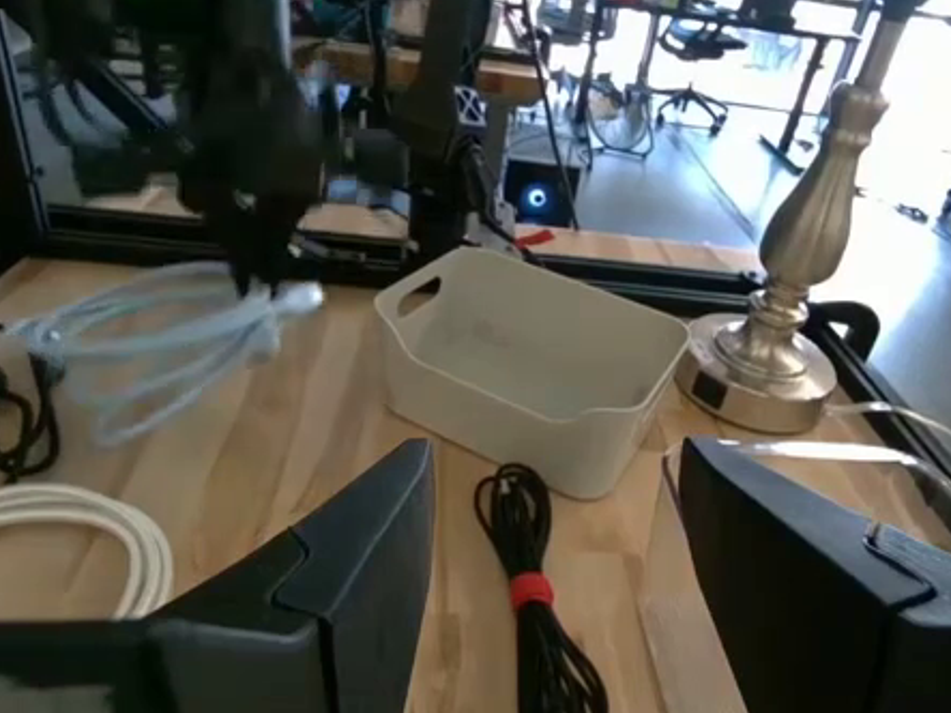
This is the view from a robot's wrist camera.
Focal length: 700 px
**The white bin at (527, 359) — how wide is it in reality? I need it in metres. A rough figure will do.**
0.20 metres

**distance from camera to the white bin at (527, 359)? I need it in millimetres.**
The white bin at (527, 359) sits about 562 millimetres away.

